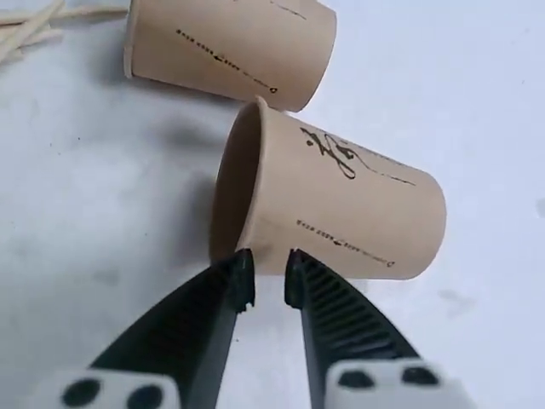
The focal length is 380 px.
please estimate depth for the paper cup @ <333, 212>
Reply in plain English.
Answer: Somewhere near 134 millimeters.
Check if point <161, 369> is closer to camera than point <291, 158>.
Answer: yes
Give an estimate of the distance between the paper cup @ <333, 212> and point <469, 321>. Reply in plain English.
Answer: My estimate is 121 millimeters.
